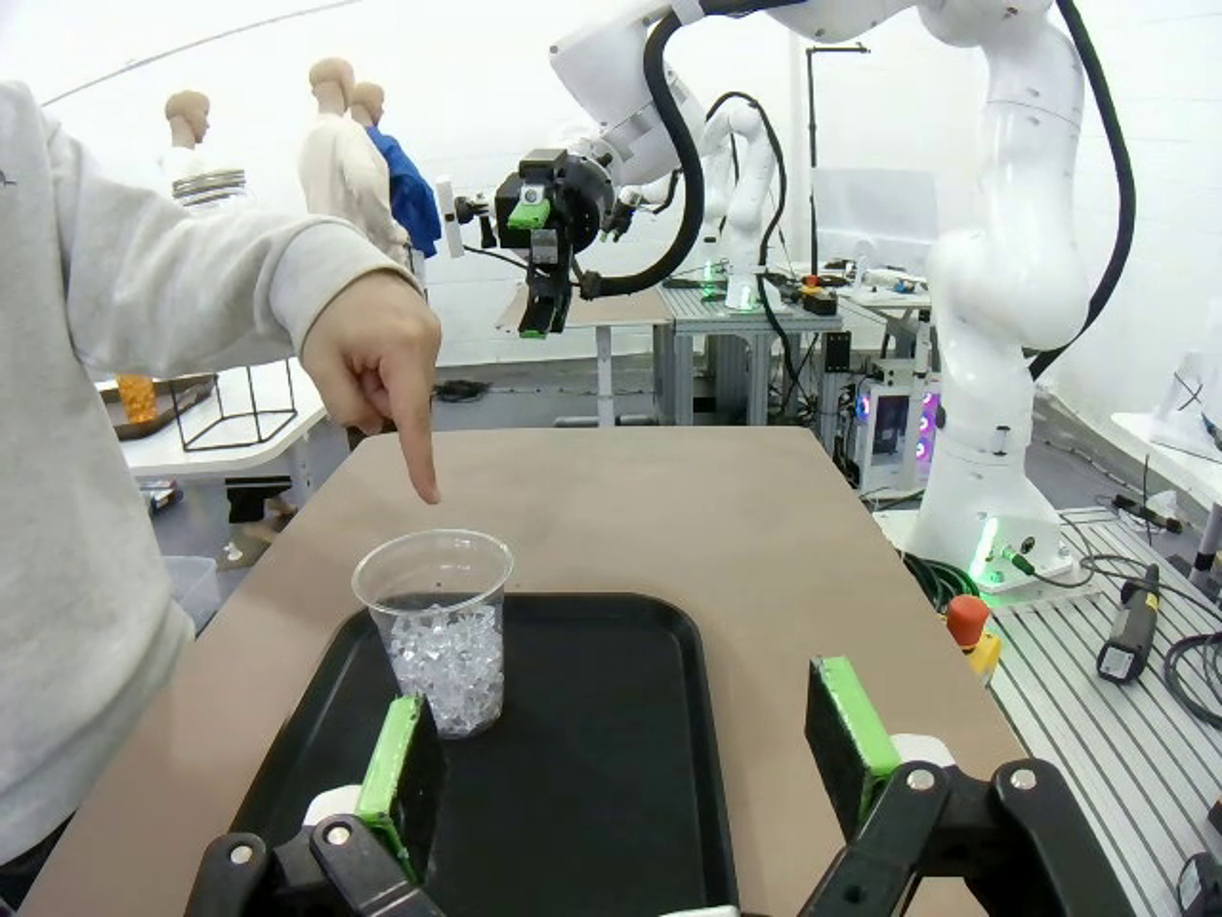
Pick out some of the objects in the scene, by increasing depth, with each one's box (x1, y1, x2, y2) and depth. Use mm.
1. black tray: [233, 594, 737, 917], 362 mm
2. clear plastic cup: [351, 529, 514, 737], 415 mm
3. black wire rack: [170, 361, 298, 453], 934 mm
4. black tray: [99, 374, 216, 441], 1088 mm
5. mannequin: [298, 57, 409, 266], 1843 mm
6. blue jacket: [367, 126, 443, 258], 2303 mm
7. mannequin: [351, 82, 441, 279], 2307 mm
8. mannequin: [160, 90, 296, 571], 2346 mm

